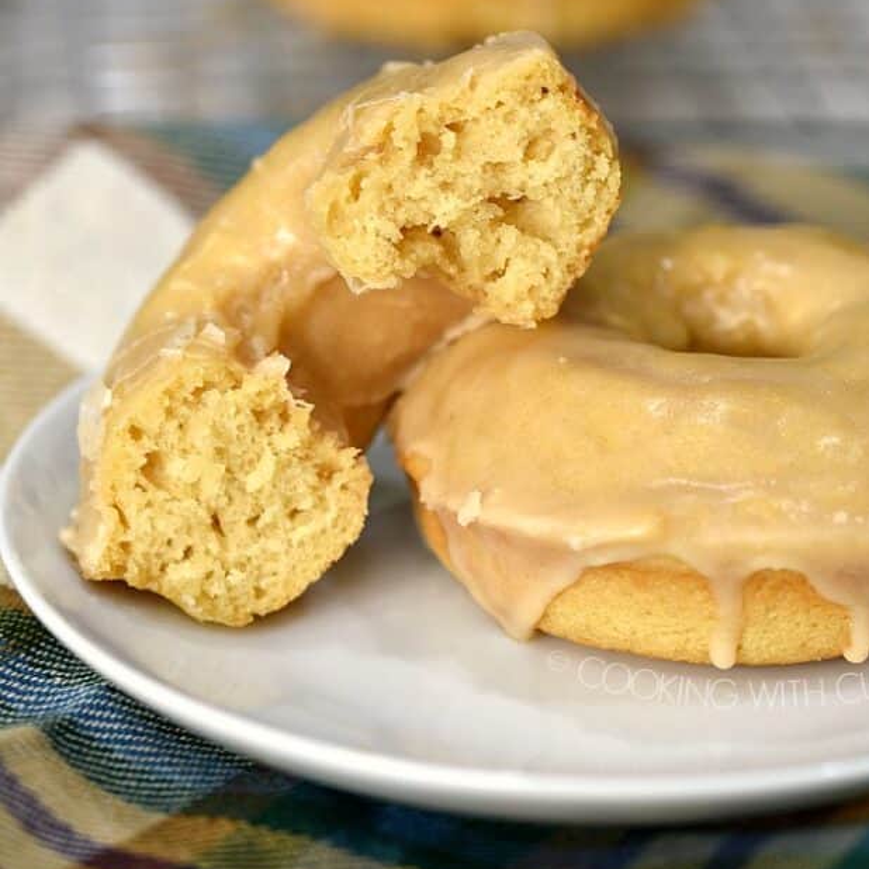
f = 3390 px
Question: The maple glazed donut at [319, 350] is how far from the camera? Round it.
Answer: Somewhere near 0.38 metres.

